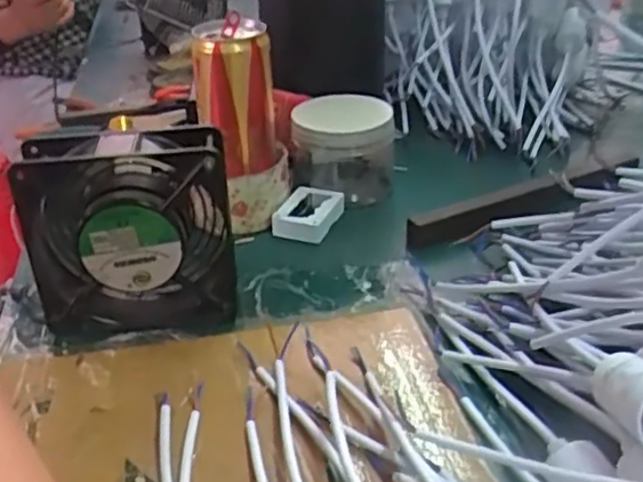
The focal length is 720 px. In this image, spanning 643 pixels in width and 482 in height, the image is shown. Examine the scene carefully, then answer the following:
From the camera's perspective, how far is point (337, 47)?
88.4cm

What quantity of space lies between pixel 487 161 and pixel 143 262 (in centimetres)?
32.8

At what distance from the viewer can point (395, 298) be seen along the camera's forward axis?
471mm

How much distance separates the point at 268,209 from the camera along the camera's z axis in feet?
1.825

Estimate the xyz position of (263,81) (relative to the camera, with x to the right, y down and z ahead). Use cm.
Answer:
(-4.4, -12.0, 54.4)

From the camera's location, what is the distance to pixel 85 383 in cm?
43.0

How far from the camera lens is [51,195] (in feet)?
1.395

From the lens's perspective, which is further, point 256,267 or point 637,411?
point 256,267

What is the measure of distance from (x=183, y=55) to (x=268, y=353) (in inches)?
24.34

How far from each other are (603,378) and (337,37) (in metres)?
0.632

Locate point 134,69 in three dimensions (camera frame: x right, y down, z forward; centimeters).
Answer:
(-24.3, -22.3, 92.7)

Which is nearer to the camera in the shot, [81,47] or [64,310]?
[64,310]

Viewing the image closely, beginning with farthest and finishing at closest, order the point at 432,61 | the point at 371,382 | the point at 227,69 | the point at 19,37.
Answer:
1. the point at 19,37
2. the point at 432,61
3. the point at 227,69
4. the point at 371,382

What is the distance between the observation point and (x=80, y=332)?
0.454 m

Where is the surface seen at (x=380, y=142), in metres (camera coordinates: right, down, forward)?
(0.046, -0.077, 0.561)

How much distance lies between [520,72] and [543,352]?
15.52 inches

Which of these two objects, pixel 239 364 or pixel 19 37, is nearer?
pixel 239 364

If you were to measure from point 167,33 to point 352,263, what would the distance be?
59.9 cm

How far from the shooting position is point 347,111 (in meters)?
0.592

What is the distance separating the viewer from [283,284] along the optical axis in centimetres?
49.8

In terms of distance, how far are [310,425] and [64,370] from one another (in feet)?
0.524

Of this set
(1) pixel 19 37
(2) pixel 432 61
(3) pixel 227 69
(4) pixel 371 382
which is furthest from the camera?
(1) pixel 19 37

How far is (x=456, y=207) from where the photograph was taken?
1.737 feet
